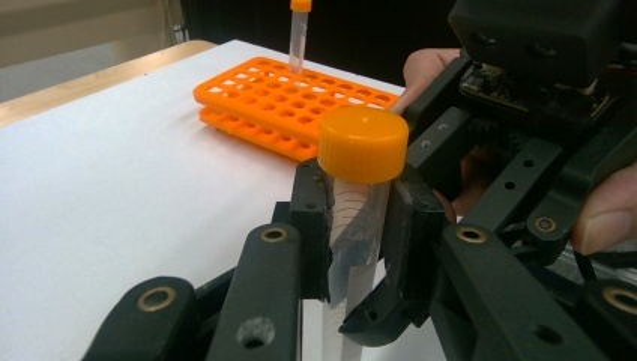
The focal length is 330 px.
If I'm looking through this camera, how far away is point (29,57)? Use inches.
around 50 in

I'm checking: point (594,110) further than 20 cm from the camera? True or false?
false

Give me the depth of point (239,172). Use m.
around 0.32 m

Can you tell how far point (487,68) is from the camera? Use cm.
around 13 cm

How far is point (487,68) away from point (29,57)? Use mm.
around 1705 mm

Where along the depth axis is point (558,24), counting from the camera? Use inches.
around 4 in

